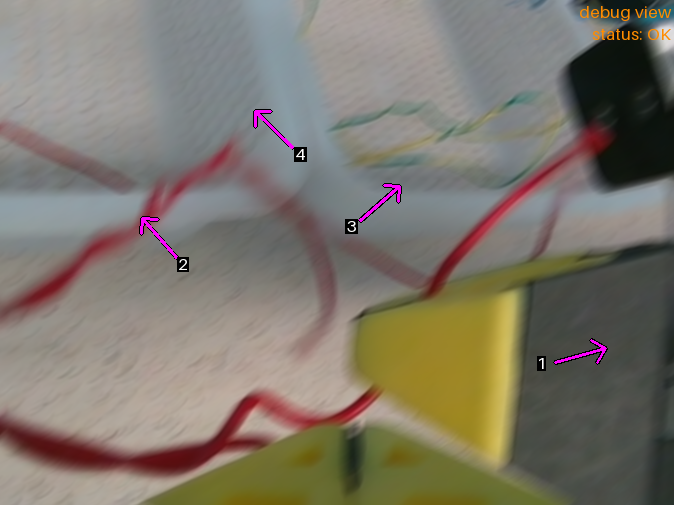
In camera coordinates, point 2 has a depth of 23.7 cm.
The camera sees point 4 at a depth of 30.3 cm.
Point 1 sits 11.8 cm from the camera.
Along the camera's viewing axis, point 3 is 43.4 cm out.
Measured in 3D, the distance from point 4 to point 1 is 22.6 cm.
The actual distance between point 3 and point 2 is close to 23.4 cm.
